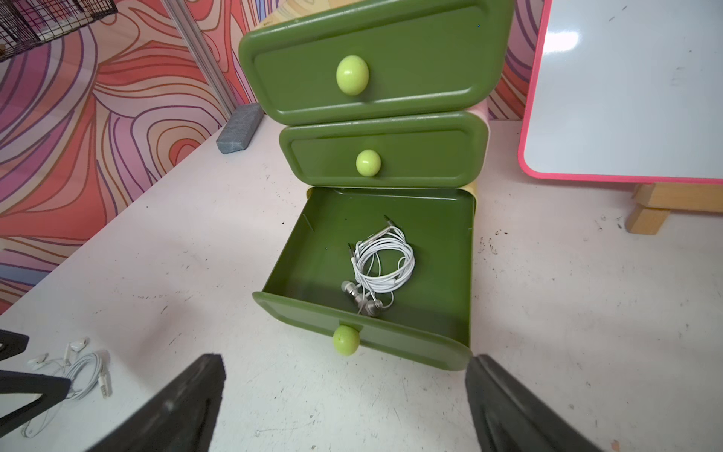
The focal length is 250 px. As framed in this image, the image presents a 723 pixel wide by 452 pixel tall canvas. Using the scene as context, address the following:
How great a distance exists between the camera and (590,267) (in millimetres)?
247

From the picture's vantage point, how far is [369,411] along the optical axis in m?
0.220

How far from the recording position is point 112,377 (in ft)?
0.990

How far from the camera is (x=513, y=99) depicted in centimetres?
40.6

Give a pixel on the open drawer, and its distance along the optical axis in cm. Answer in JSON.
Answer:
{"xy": [441, 290], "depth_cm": 26.8}

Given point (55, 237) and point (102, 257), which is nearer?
point (102, 257)

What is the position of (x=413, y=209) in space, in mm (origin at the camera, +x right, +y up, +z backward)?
(88, 21, -344)

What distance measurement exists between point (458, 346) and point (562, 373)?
0.318 ft

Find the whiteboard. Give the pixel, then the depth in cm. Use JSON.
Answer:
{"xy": [626, 89], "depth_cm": 21.9}

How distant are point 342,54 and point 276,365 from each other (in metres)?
0.278

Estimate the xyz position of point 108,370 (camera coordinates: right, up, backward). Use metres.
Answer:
(-0.295, -0.166, -0.310)

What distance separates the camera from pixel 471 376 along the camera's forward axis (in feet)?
0.304

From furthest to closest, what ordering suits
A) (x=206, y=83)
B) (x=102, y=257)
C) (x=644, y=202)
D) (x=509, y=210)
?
(x=206, y=83) → (x=102, y=257) → (x=509, y=210) → (x=644, y=202)

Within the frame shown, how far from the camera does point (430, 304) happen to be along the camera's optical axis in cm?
26.2

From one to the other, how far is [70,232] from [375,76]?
694mm

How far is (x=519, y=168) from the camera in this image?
1.136 feet

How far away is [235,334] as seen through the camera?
0.299 m

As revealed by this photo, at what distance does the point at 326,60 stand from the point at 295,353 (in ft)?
0.855

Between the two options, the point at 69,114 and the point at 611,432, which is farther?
the point at 69,114
